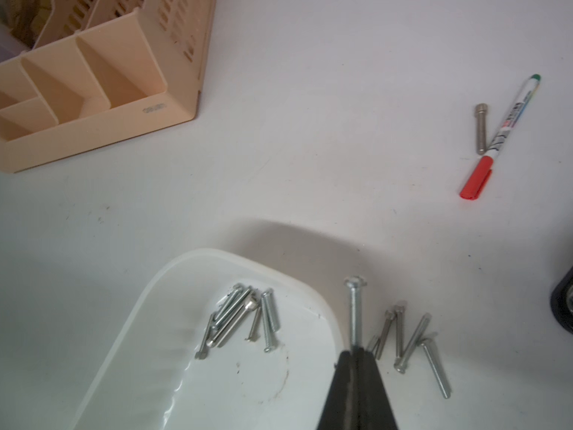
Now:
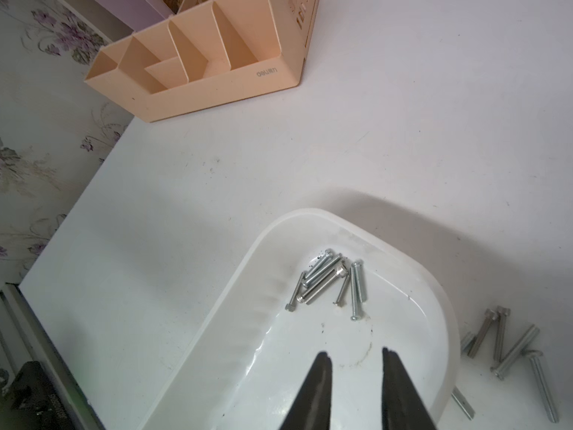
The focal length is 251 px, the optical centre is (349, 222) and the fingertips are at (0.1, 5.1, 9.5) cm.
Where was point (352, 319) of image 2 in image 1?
[266, 352]
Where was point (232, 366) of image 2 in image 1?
out of view
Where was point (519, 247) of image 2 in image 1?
[407, 248]
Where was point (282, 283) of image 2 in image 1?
[189, 331]
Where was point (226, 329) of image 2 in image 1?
[120, 399]
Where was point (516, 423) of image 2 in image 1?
[419, 409]
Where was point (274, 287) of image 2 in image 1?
[179, 337]
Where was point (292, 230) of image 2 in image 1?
[187, 274]
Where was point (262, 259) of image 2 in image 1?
[157, 313]
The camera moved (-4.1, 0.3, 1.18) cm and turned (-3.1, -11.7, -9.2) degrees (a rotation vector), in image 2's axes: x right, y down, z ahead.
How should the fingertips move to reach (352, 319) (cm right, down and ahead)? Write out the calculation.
Same point in image 1: (266, 352)
Lens distortion: small
Without the rotation = (266, 352) rotated by (3.1, 11.7, 9.2) degrees = (304, 319)
Parallax in x = 304 − 352 = -48 px
Pixels from centre = 304 − 349 = -45 px
Depth = (focal length × move right − pixels from centre × move ahead) ÷ parallax = (251 × (-4.1) − (-45) × 1.18) ÷ (-48) = (-1029.1 − (-53.1)) ÷ (-48) = -976 ÷ (-48) = 20.3 cm
Right of the camera ≈ 0.2 cm
Down from the camera ≈ 7.4 cm
Offset = (right, down, depth) − fingertips = (0.2, 7.4, 20.3) − (0.1, 5.1, 9.5) = (0.1, 2.3, 10.8) cm
Is that point where the fingertips would close? no
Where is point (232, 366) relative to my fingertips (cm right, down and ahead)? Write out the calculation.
Same point in image 1: out of view, so can't triangulate
Estimated depth ≈ 23.1 cm
Right of the camera ≈ -10.8 cm
Down from the camera ≈ 12.4 cm
Offset = (right, down, depth) − fingertips = (-10.8, 12.4, 23.1) − (0.1, 5.1, 9.5) = (-10.9, 7.3, 13.6) cm
Is that point where the fingertips would close? no
